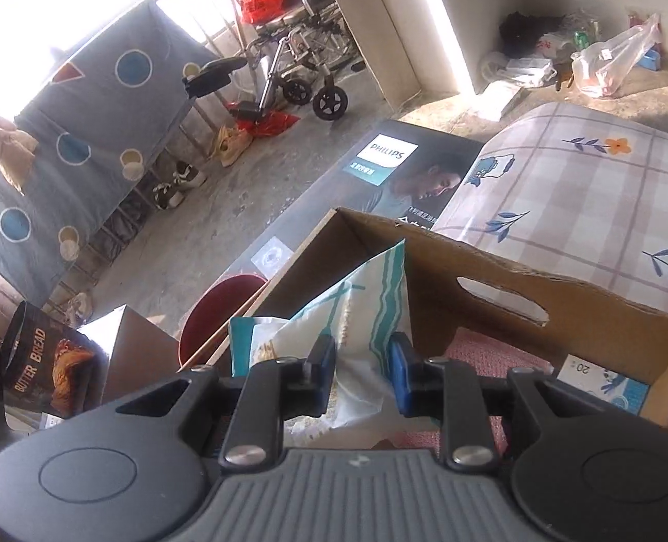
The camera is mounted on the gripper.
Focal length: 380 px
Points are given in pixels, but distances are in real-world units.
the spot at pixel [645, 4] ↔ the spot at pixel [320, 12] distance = 140.7 centimeters.
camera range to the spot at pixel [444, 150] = 59.1 centimeters.
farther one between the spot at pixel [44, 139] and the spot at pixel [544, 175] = The spot at pixel [44, 139].
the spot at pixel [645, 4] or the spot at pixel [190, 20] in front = The spot at pixel [645, 4].
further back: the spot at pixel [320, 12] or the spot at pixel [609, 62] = The spot at pixel [320, 12].
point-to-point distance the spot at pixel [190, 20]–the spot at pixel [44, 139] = 110.3 centimeters.
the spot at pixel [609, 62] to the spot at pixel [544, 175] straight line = 106.9 centimeters.
